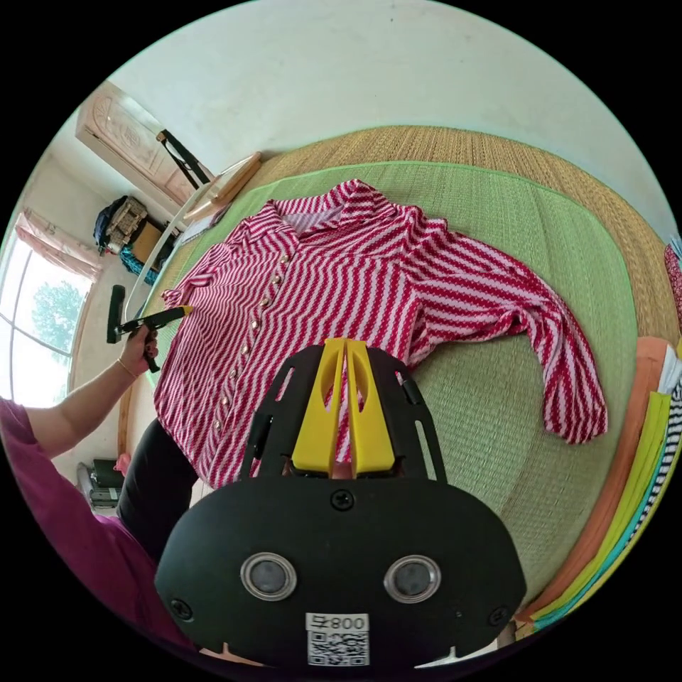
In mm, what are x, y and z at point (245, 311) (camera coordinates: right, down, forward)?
(-178, -64, 328)

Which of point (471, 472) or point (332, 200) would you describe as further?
point (332, 200)

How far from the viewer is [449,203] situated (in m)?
0.250

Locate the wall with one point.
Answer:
[398, 71]

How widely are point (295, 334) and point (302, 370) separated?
191 mm

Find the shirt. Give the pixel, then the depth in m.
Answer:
(341, 284), 0.268 m

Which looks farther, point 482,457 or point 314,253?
point 314,253

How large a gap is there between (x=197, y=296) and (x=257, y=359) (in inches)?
13.30

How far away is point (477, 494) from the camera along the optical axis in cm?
14.7

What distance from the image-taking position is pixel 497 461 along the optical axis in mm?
150

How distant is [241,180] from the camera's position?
568 millimetres

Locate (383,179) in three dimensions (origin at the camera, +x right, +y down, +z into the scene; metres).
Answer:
(0.077, -0.337, 0.315)

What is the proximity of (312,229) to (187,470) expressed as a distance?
0.613 meters

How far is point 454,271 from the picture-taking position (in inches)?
8.71

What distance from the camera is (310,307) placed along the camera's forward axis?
0.914 feet

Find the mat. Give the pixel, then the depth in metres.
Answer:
[497, 398], 0.169 metres

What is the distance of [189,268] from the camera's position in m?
0.552

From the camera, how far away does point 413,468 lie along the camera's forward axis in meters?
0.057

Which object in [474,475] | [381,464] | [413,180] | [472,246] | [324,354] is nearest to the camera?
[381,464]

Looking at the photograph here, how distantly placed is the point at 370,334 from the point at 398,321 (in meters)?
0.036
